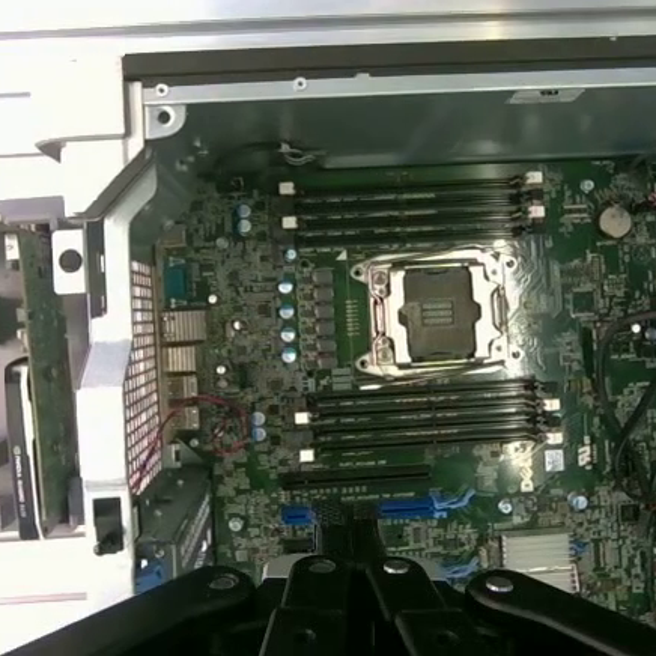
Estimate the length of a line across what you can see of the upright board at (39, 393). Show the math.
True size: about 15.8 cm
Opposite edges: (30, 229), (48, 532)
Apparent size = sqrt((48 - 30)^2 + (532 - 229)^2) = 304 px
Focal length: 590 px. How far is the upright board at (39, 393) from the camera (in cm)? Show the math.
Depth = focal length * true size / apparent size = 590 * 15.8 / 304 = 30.7 cm
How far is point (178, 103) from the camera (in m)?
0.214
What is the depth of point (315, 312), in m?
0.358
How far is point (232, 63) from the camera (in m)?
0.213
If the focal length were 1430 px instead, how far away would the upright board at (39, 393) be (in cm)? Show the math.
Depth = focal length * true size / apparent size = 1430 * 15.8 / 304 = 74.3 cm
